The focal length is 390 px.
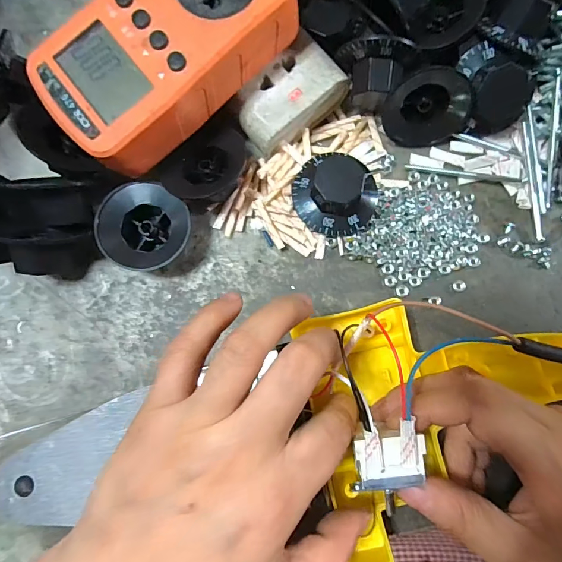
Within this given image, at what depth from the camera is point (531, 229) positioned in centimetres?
22.4

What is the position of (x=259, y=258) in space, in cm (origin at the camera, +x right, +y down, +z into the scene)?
(-1.2, -1.3, 23.1)

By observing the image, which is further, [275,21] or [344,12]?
[344,12]

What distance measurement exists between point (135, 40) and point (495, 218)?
215 millimetres

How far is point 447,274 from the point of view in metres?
0.221

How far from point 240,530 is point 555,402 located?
0.158 metres

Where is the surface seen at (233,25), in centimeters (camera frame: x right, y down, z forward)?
(-2.1, -11.7, 18.7)

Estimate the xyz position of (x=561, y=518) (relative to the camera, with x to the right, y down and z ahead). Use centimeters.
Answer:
(10.7, 9.1, 13.5)

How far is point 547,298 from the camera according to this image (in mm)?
218

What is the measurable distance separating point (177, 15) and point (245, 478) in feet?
0.669

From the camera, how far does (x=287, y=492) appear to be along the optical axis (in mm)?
133

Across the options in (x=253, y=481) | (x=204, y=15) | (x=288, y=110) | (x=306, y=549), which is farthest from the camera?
(x=288, y=110)

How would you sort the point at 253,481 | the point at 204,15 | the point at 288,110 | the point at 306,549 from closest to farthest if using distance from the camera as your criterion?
the point at 253,481, the point at 306,549, the point at 204,15, the point at 288,110

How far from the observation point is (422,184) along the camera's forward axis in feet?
0.763

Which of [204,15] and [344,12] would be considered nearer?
[204,15]

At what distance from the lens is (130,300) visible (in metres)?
0.230

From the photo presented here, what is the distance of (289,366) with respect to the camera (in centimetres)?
13.8

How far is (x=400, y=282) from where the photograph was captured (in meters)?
0.222

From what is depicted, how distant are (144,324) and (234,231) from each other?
0.075m

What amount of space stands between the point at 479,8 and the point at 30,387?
322 millimetres

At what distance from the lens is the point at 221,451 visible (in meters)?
0.133

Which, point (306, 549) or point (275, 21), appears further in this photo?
point (275, 21)

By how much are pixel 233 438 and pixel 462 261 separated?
0.538 feet
